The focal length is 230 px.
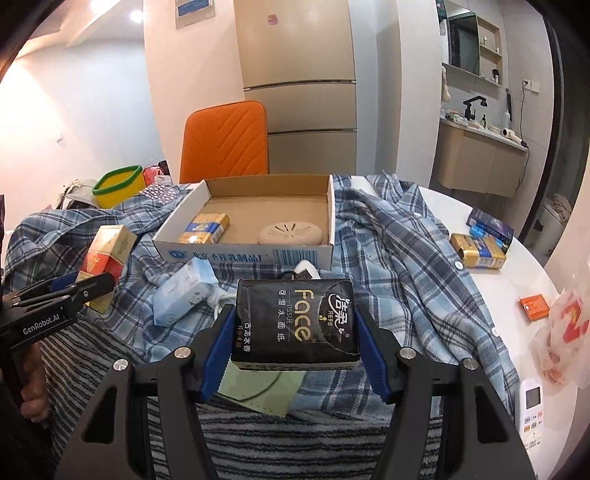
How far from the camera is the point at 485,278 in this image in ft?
0.724

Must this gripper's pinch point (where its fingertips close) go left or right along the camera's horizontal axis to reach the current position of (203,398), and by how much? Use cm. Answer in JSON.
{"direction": "left", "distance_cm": 3.1}

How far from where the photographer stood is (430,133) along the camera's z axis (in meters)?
0.938

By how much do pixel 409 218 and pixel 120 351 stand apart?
37.1cm

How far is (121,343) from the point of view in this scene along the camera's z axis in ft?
0.508

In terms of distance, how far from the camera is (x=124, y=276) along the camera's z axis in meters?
0.255

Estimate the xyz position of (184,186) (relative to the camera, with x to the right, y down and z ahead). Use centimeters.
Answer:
(-27.7, -15.6, 50.4)

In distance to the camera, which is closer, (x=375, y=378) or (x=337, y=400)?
(x=375, y=378)

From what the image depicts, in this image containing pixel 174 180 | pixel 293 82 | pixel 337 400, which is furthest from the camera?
pixel 174 180

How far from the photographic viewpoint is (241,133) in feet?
2.012

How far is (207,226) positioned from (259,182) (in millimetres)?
134

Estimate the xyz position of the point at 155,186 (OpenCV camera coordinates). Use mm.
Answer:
(-333, -148, 451)

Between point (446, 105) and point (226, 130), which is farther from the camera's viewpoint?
point (446, 105)

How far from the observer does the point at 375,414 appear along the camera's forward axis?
129 millimetres

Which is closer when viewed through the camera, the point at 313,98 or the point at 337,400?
the point at 337,400

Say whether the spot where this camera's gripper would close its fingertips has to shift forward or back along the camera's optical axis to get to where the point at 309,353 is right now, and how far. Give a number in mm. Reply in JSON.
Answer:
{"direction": "back", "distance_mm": 34}

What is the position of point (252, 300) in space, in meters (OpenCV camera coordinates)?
(-0.021, 0.026, 0.110)

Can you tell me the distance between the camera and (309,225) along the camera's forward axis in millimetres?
290

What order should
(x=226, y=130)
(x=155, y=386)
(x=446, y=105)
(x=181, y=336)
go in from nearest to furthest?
(x=155, y=386) < (x=181, y=336) < (x=226, y=130) < (x=446, y=105)

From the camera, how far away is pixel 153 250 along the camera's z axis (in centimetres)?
31.2

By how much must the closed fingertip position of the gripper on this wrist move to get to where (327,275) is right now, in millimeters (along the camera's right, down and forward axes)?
(32, -10, 100)

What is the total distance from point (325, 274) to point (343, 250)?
6.3 cm

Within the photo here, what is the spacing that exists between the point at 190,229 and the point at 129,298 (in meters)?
0.136

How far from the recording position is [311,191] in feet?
1.262

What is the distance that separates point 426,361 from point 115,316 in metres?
0.322

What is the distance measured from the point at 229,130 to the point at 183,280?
1.925 ft

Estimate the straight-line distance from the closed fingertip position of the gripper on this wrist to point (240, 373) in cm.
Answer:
7.7
